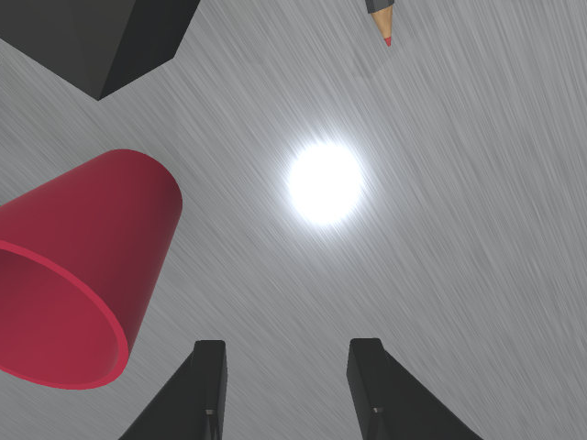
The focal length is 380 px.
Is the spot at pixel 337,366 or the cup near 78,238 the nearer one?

the cup near 78,238

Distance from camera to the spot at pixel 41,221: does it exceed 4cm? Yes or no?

yes

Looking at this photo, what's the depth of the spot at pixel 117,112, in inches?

approx. 5.8in

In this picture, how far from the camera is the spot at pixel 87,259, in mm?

approx. 98mm

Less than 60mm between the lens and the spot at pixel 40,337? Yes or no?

no

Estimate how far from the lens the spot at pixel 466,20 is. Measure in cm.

approx. 12.3cm

